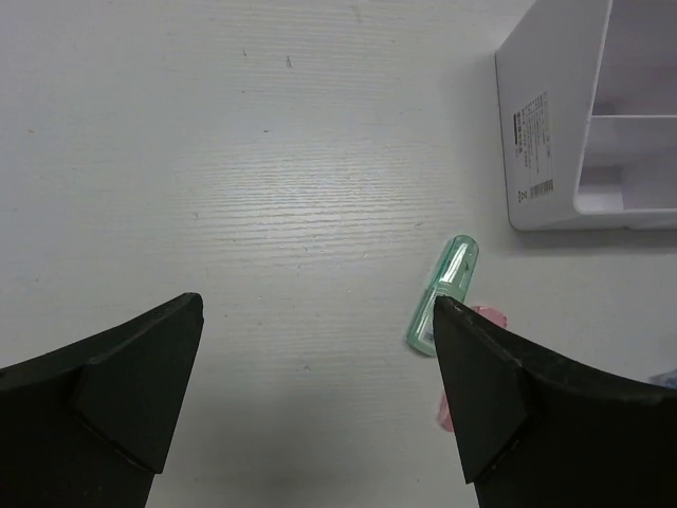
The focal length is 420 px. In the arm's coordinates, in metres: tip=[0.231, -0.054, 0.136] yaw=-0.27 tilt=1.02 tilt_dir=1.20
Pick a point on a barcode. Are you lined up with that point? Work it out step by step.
Barcode: pixel (546, 187)
Going straight down, the gripper lands at: (292, 306)
Offset right in the picture: about 0.151 m
Offset up in the picture: about 0.072 m
Picture right, in the arm's axes = (cos(yaw), sin(yaw)) = (cos(-0.27), sin(-0.27)) = (0.964, -0.267)
Picture up, in the arm's axes = (-sin(yaw), cos(yaw)) = (0.267, 0.964)
Move = offset right * picture right + offset up * picture up = 0.151 * (0.964, -0.267) + 0.072 * (0.267, 0.964) = (0.165, 0.029) m
Goal = tip + move = (0.231, -0.054) + (0.165, 0.029) = (0.396, -0.025) m
Length of the move = sqrt(0.165^2 + 0.029^2) = 0.168 m
Lined up (within 0.02 m)? 0.168 >= 0.02, so no
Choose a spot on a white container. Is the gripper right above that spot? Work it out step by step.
White container: pixel (586, 68)
Going straight down, the gripper lands at: (292, 306)
Offset right in the picture: about 0.143 m
Offset up in the picture: about 0.121 m
Picture right, in the arm's axes = (cos(yaw), sin(yaw)) = (cos(-0.27), sin(-0.27)) = (0.964, -0.267)
Picture up, in the arm's axes = (-sin(yaw), cos(yaw)) = (0.267, 0.964)
Move = offset right * picture right + offset up * picture up = 0.143 * (0.964, -0.267) + 0.121 * (0.267, 0.964) = (0.170, 0.078) m
Goal = tip + move = (0.231, -0.054) + (0.170, 0.078) = (0.401, 0.024) m
Length of the move = sqrt(0.170^2 + 0.078^2) = 0.187 m
Lined up (within 0.02 m)? 0.187 >= 0.02, so no
